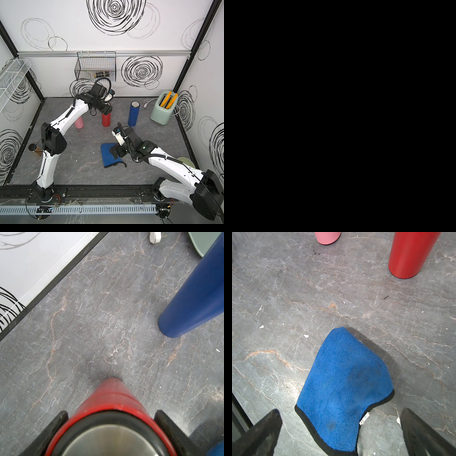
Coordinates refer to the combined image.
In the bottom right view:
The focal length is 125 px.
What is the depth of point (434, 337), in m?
0.218
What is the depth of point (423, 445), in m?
0.068
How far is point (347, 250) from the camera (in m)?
0.298
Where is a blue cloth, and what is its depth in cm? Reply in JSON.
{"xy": [344, 383], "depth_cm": 19.3}
